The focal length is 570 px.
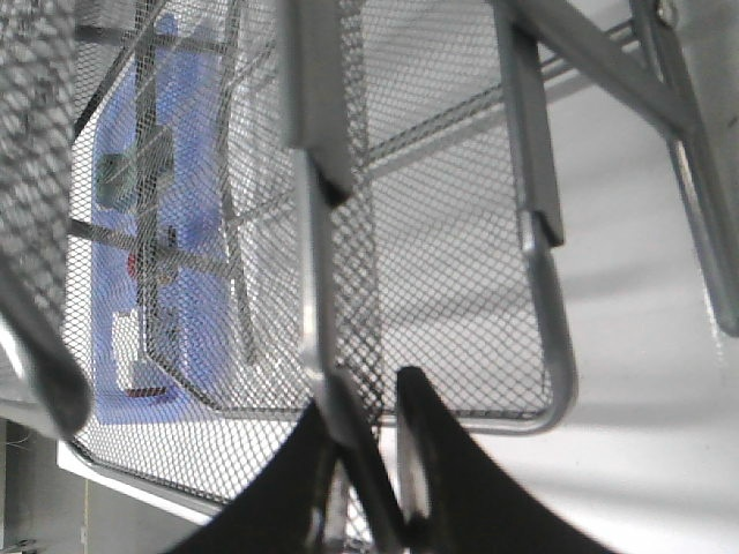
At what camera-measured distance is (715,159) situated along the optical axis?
0.542ft

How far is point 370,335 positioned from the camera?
0.090m

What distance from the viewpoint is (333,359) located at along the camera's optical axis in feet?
0.276

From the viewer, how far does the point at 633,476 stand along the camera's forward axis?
0.590ft

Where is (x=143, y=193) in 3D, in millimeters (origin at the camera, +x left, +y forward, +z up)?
(109, 281, 35)

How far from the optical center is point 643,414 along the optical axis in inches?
7.03

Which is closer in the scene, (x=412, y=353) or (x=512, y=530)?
(x=512, y=530)

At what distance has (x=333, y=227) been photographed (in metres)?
0.087

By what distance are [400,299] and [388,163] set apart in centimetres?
6.3

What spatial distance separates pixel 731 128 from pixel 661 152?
2.0cm

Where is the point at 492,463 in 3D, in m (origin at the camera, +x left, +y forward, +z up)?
(-0.017, 0.078, -0.027)

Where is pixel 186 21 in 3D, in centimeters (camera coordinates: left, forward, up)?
(8.8, 28.0, 11.8)

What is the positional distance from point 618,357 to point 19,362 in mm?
172

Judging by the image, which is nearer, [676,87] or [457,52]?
[676,87]

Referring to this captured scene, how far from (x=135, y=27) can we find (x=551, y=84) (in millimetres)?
201

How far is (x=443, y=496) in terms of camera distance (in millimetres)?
71

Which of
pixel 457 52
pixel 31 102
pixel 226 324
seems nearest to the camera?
pixel 31 102

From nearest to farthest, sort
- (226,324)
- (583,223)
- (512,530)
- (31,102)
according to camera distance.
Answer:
(512,530), (31,102), (583,223), (226,324)

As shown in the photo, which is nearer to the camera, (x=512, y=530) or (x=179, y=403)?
(x=512, y=530)

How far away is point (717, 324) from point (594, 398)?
0.046 meters

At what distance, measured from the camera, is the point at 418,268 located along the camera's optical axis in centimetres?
24.5

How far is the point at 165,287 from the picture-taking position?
27.3 centimetres
